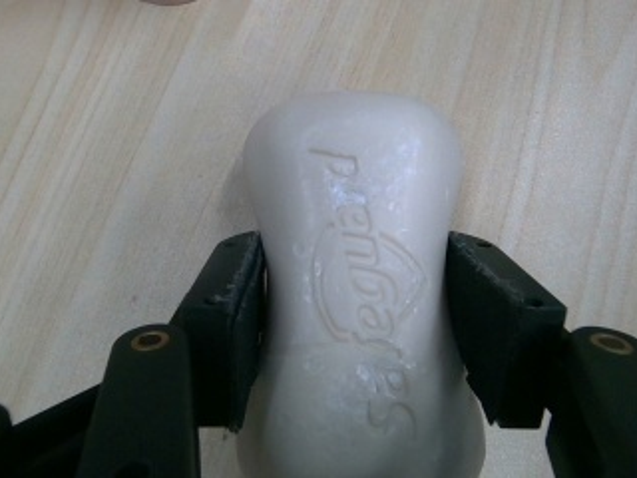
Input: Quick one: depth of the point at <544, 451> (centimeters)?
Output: 10.8
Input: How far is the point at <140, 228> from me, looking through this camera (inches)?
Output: 4.7
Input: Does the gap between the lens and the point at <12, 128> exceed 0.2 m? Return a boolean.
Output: false
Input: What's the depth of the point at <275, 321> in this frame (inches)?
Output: 3.0
